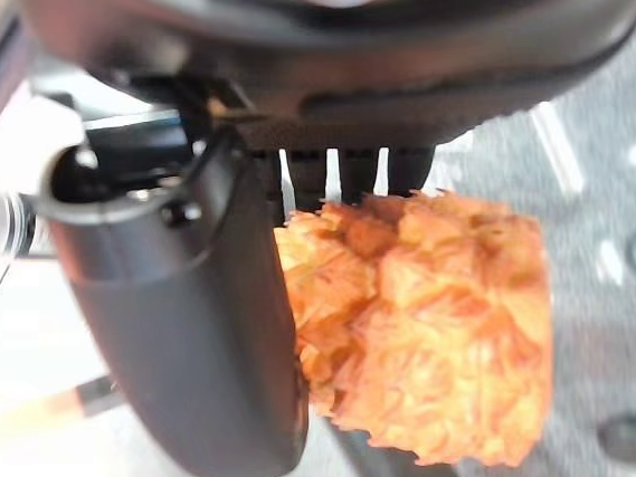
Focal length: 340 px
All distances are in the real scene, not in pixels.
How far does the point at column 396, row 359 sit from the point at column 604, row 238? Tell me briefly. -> Looks like 4.3 inches.
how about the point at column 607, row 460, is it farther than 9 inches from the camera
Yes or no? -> No
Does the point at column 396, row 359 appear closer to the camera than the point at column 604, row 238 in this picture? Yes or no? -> Yes
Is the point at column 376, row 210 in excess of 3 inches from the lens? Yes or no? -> Yes
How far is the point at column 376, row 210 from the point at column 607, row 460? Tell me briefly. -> roughly 5.7 inches
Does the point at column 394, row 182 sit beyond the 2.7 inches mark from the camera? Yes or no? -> Yes
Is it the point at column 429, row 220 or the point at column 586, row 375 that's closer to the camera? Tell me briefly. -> The point at column 429, row 220 is closest.
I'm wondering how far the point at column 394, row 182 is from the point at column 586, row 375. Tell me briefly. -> roughly 4.5 inches
